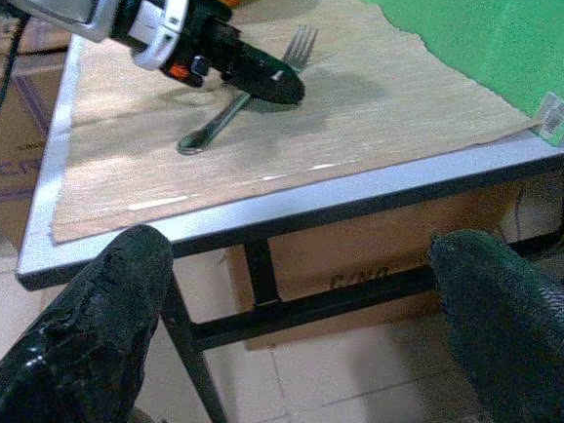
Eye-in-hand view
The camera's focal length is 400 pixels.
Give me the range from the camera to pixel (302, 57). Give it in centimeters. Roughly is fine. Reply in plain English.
The estimated depth of pixel (302, 57) from the camera is 37 centimeters.
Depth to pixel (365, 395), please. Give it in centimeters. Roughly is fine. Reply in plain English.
From the lens, pixel (365, 395) is about 79 centimeters away.
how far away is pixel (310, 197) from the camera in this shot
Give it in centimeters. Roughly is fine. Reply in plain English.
Pixel (310, 197) appears at a camera distance of 26 centimeters.
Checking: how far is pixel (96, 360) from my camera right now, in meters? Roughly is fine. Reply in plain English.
The range from the camera to pixel (96, 360) is 0.06 meters.
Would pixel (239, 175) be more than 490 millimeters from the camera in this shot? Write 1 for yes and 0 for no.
0
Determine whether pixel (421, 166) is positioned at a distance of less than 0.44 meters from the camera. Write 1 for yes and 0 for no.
1
